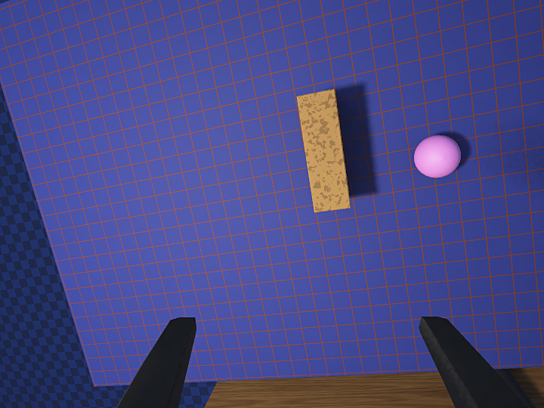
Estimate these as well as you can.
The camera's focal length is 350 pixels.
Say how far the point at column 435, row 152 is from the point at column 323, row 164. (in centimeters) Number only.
10.0

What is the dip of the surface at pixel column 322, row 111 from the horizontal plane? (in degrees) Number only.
0

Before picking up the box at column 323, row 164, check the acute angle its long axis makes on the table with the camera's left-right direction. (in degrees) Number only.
80

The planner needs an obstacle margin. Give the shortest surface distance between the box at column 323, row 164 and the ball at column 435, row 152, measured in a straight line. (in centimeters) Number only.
6.4

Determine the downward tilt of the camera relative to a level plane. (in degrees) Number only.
74

